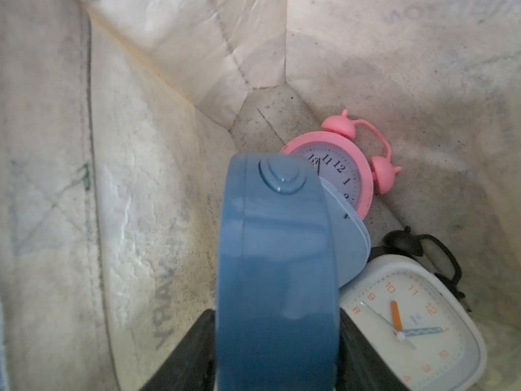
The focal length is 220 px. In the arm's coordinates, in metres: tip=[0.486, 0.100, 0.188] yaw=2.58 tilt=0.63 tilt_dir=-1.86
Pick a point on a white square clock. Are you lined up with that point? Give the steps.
White square clock: pixel (416, 325)
Where the gripper would land if lowered vertically: (274, 319)
Error right in the picture ≈ 0.091 m
Error up in the picture ≈ -0.030 m
Picture right, in the arm's axes = (cos(yaw), sin(yaw)) = (cos(2.58), sin(2.58)) = (-0.846, 0.533)
Picture up, in the arm's axes = (-sin(yaw), cos(yaw)) = (-0.533, -0.846)
Move = error right × picture right + error up × picture up = 0.091 × (-0.846, 0.533) + (-0.030) × (-0.533, -0.846) = (-0.061, 0.074) m
Target = tip + move = (0.486, 0.100) + (-0.061, 0.074) = (0.425, 0.174) m
Distance to move = √((-0.061)² + 0.074²) = 0.096 m
Lined up (within 0.02 m)? 0.096 ≥ 0.02, so no
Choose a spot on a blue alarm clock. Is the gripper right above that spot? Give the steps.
Blue alarm clock: pixel (271, 271)
Where the gripper would land if lowered vertically: (274, 319)
Error right in the picture ≈ 0.004 m
Error up in the picture ≈ 0.024 m
Picture right, in the arm's axes = (cos(yaw), sin(yaw)) = (cos(2.58), sin(2.58)) = (-0.846, 0.533)
Picture up, in the arm's axes = (-sin(yaw), cos(yaw)) = (-0.533, -0.846)
Move = error right × picture right + error up × picture up = 0.004 × (-0.846, 0.533) + 0.024 × (-0.533, -0.846) = (-0.016, -0.018) m
Target = tip + move = (0.486, 0.100) + (-0.016, -0.018) = (0.470, 0.082) m
Distance to move = √((-0.016)² + (-0.018)²) = 0.024 m
Lined up (within 0.02 m)? 0.024 ≥ 0.02, so no
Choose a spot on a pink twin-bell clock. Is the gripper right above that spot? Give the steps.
Pink twin-bell clock: pixel (335, 168)
Where the gripper would land if lowered vertically: (274, 319)
Error right in the picture ≈ 0.039 m
Error up in the picture ≈ 0.091 m
Picture right, in the arm's axes = (cos(yaw), sin(yaw)) = (cos(2.58), sin(2.58)) = (-0.846, 0.533)
Picture up, in the arm's axes = (-sin(yaw), cos(yaw)) = (-0.533, -0.846)
Move = error right × picture right + error up × picture up = 0.039 × (-0.846, 0.533) + 0.091 × (-0.533, -0.846) = (-0.081, -0.056) m
Target = tip + move = (0.486, 0.100) + (-0.081, -0.056) = (0.405, 0.044) m
Distance to move = √((-0.081)² + (-0.056)²) = 0.098 m
Lined up (within 0.02 m)? 0.098 ≥ 0.02, so no
